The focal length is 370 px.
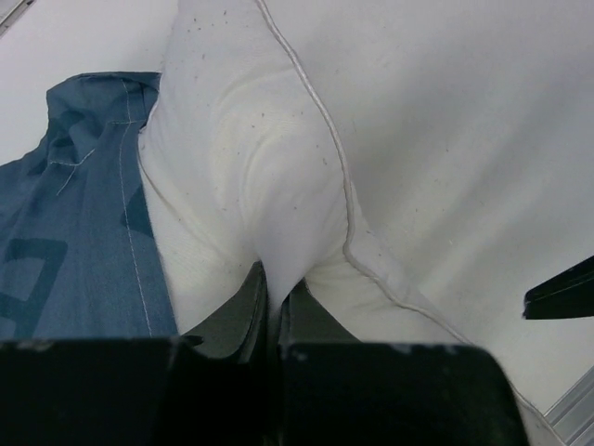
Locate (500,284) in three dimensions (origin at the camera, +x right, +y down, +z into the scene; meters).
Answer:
(0.225, 0.065, 0.397)

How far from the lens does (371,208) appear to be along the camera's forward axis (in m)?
0.387

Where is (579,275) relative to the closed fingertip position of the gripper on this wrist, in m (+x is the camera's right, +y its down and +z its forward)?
(0.125, 0.004, 0.003)

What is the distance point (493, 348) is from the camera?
402mm

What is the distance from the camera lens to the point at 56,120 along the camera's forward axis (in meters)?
0.345

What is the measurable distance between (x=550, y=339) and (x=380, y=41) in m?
0.377

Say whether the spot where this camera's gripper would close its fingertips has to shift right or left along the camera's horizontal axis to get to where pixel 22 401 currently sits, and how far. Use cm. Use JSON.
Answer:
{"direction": "left", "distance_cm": 1.8}

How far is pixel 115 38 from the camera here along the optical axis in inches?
14.42

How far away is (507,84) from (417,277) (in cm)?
22.6

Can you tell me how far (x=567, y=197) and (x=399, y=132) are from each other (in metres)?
0.201

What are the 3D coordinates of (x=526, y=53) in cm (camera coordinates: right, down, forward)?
(24.5, -18.2, 38.3)

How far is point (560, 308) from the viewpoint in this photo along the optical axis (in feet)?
0.545

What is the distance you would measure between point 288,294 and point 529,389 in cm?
43.5

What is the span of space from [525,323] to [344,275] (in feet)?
1.164

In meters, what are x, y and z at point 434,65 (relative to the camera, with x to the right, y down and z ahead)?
(0.146, -0.167, 0.380)

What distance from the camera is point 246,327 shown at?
0.271ft

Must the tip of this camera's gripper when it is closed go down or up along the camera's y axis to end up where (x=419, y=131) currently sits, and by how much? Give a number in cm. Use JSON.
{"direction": "up", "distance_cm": 11.6}

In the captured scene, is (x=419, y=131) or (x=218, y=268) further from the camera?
(x=419, y=131)

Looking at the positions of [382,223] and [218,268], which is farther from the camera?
[382,223]

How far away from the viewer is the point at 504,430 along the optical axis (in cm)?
2.8

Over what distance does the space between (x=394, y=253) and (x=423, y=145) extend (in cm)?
11.8

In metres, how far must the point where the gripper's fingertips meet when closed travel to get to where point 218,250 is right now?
0.031

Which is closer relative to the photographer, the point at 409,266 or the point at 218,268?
the point at 218,268

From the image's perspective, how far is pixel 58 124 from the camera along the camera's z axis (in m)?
0.345

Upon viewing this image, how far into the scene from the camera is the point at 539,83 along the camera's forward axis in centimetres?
38.6
